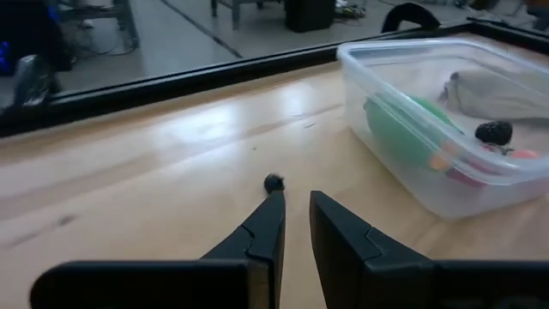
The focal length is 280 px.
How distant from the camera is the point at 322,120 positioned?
27.6cm

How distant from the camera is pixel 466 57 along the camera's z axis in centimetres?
28.6

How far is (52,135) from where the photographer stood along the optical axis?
232 millimetres

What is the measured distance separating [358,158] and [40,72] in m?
0.29

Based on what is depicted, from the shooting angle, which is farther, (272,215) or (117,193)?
(117,193)

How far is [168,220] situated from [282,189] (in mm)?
80

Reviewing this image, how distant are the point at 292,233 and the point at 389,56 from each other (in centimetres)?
19.1

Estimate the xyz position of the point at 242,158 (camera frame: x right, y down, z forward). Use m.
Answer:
(-0.028, 0.001, 0.226)

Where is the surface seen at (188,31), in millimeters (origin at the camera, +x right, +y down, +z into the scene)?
(-991, -1415, 3112)

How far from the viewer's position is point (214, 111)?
0.28 m

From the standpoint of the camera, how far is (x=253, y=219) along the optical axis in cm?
7.8

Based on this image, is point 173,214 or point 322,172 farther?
point 322,172

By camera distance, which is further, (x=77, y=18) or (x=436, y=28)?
(x=77, y=18)

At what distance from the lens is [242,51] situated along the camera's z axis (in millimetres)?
2753

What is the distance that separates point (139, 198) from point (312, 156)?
13.5cm

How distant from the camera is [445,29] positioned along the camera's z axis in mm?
543

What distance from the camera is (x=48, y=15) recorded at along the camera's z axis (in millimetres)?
2009

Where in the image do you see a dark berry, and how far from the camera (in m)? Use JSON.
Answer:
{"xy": [274, 182], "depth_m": 0.198}
